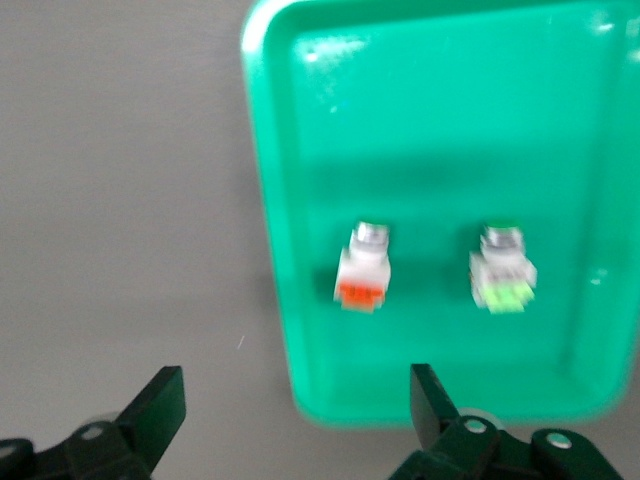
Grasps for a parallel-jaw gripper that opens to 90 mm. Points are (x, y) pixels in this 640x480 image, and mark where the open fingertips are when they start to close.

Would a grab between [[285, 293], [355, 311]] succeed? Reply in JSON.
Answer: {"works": false, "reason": "misses"}

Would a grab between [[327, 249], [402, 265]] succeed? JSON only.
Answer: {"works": true}

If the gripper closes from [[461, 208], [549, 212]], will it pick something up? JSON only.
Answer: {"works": false, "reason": "slips"}

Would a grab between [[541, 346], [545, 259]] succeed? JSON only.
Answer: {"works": false, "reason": "misses"}

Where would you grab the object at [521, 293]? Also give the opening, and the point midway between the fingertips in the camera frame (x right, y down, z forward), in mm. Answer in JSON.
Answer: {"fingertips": [[457, 261], [541, 260]], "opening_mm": 63, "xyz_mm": [134, 13, 292]}

